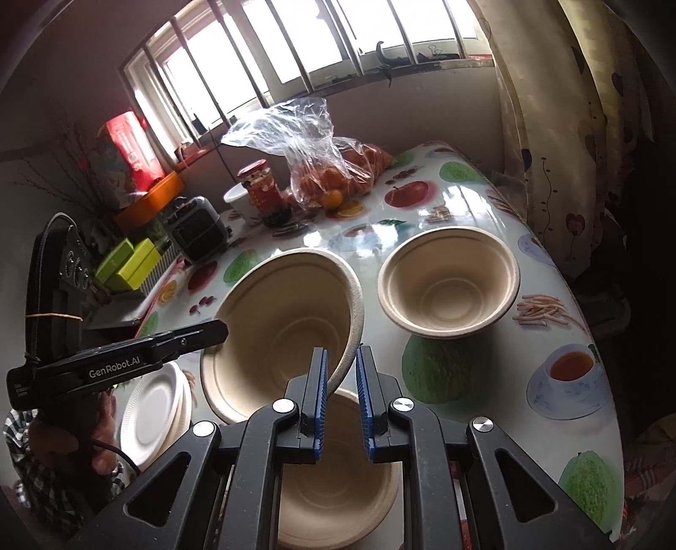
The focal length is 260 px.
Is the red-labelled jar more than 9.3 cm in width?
no

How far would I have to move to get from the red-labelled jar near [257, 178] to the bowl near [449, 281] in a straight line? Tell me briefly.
They're about 38.9 cm apart.

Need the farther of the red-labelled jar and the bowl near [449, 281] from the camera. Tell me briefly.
The farther one is the red-labelled jar.

